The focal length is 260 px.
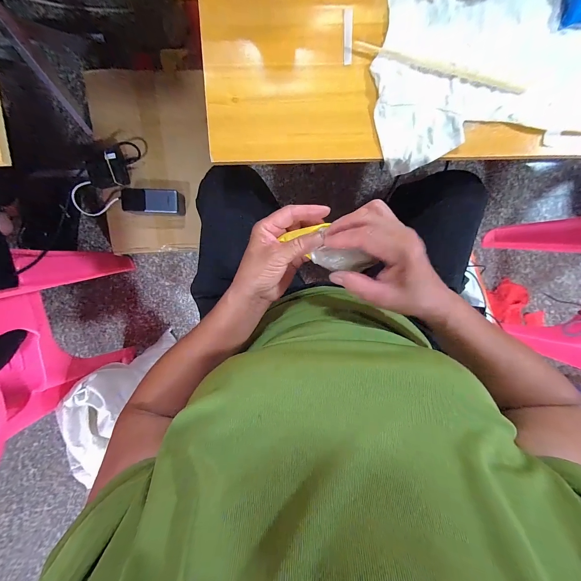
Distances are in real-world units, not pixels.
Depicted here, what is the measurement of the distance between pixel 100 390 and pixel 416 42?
0.88m

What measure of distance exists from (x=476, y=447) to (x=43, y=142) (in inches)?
37.73

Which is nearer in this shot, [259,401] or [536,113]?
[259,401]

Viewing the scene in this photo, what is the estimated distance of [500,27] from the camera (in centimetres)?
32.9

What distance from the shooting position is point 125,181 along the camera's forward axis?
2.115ft

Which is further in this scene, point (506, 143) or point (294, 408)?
point (506, 143)

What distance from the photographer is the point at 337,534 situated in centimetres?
14.2

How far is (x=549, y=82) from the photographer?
338 mm

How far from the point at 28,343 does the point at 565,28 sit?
1.04m

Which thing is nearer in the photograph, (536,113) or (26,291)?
(536,113)

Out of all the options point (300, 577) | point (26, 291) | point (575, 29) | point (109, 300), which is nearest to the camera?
point (300, 577)

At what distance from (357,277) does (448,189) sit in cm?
34.3

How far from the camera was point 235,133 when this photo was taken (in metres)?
0.35

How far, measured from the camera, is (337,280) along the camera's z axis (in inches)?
10.37

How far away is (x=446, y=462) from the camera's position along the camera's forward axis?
17.0cm

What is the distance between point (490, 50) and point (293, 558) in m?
0.55

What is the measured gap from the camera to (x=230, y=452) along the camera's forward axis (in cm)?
17.7

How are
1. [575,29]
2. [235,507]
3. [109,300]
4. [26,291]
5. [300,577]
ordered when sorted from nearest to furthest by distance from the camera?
[300,577]
[235,507]
[575,29]
[26,291]
[109,300]

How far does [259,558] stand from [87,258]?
2.770 ft

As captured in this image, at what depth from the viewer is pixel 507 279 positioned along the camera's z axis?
893 mm

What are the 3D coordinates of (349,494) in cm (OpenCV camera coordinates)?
(3.5, 12.2, 15.6)

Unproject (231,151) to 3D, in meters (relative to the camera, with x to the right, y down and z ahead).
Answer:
(-0.080, -0.188, 0.355)

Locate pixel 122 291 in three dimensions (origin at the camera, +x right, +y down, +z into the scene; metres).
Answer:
(-0.564, 0.005, 0.880)
